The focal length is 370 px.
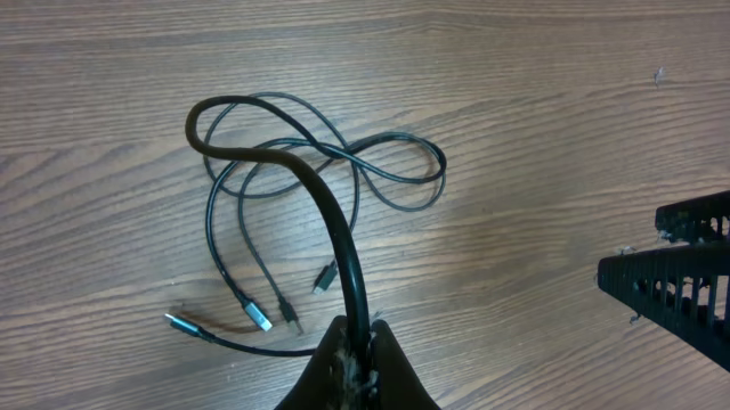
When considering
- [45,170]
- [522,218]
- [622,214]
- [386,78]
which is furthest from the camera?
[622,214]

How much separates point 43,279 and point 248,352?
0.170 m

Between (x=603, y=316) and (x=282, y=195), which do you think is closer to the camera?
(x=282, y=195)

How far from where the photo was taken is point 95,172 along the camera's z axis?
303 mm

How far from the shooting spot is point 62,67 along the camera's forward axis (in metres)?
0.302

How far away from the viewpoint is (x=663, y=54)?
18.38 inches

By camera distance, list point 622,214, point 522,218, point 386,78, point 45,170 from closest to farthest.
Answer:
point 45,170 → point 386,78 → point 522,218 → point 622,214

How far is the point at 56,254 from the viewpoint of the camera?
0.958ft

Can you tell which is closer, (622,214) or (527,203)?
(527,203)

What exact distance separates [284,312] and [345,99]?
207 mm

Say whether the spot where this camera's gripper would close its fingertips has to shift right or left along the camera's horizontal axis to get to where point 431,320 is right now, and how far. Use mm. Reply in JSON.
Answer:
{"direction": "right", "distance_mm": 66}

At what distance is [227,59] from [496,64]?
27.9 centimetres

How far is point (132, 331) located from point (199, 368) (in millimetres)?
61

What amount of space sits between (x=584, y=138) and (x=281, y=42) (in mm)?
351

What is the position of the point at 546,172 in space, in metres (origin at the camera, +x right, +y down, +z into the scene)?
(0.201, -0.037, 0.411)

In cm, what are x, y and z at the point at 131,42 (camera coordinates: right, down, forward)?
(-20.2, -14.1, 31.6)

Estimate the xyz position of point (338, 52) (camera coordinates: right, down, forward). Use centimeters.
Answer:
(-2.7, -15.0, 36.1)

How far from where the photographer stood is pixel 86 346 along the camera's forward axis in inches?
11.53

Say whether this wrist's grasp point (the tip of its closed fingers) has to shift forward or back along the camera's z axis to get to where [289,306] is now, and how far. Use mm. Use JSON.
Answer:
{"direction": "forward", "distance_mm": 236}

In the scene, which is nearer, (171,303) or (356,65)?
(171,303)

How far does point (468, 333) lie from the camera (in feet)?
1.232

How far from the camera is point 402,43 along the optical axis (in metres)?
0.379

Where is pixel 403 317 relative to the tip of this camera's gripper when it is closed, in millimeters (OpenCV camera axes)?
(37, 74, 264)

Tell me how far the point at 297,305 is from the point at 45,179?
8.99 inches

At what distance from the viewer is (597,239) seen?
0.422m

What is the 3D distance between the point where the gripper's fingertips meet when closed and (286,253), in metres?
0.252

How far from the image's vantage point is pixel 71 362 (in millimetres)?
290
